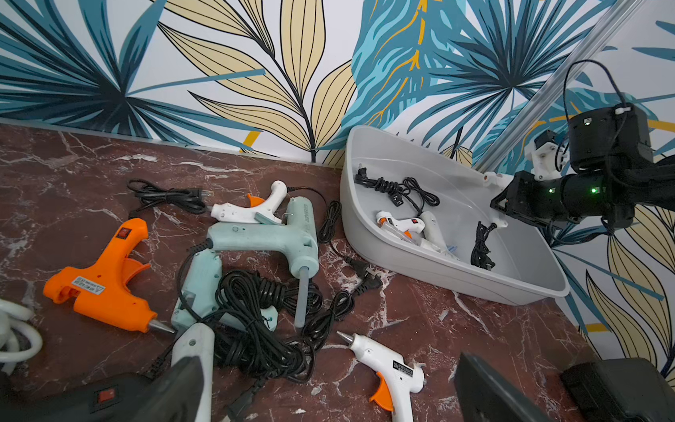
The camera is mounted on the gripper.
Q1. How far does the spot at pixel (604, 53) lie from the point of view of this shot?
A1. 623 mm

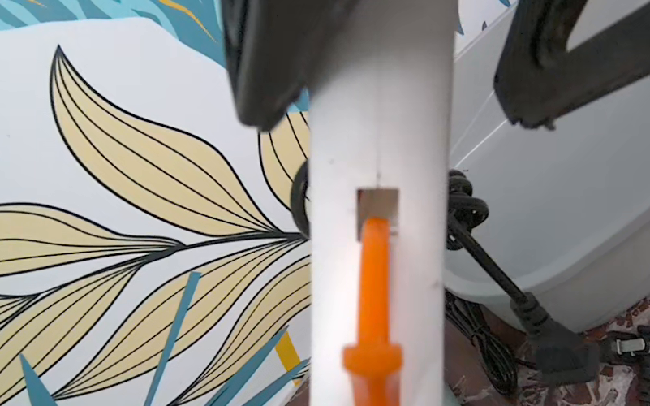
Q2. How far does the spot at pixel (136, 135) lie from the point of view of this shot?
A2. 491 mm

